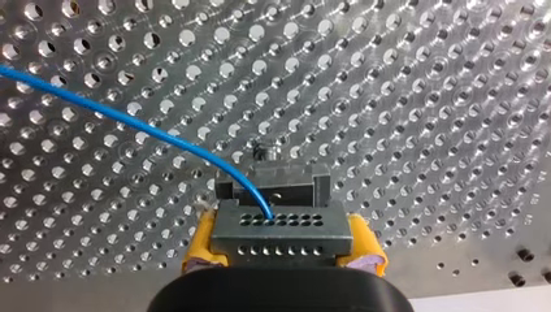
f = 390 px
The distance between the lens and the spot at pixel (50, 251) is 297 mm.
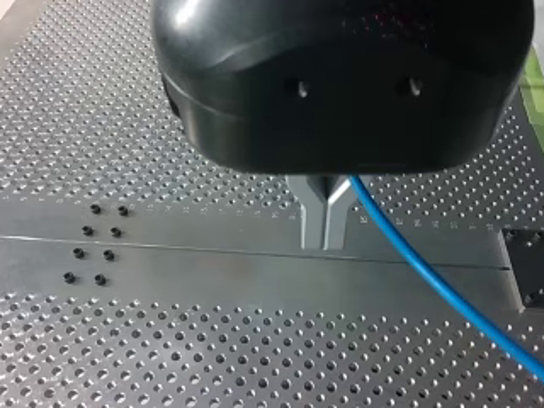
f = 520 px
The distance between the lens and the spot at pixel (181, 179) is 612 mm.
